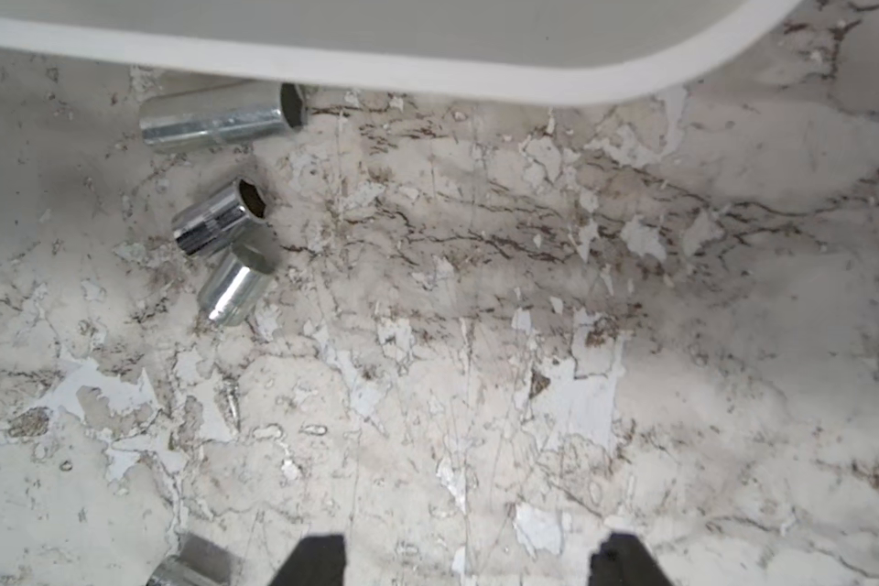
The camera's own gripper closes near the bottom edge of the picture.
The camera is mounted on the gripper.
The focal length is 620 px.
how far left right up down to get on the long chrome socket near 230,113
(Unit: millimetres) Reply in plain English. 66 millimetres left and 35 millimetres up in the end effector's frame.
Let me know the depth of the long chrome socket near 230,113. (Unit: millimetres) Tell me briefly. Around 181 millimetres.
